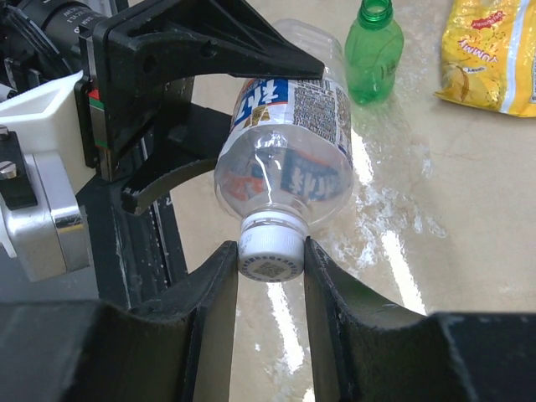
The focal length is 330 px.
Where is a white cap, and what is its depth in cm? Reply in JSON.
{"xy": [270, 246], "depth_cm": 13.4}
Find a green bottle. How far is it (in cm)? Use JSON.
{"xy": [374, 41], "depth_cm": 32.0}
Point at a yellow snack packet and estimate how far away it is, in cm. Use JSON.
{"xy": [488, 66], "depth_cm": 39.3}
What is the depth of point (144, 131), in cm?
19.8
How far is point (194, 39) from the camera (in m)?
0.143
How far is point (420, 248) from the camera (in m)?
0.397
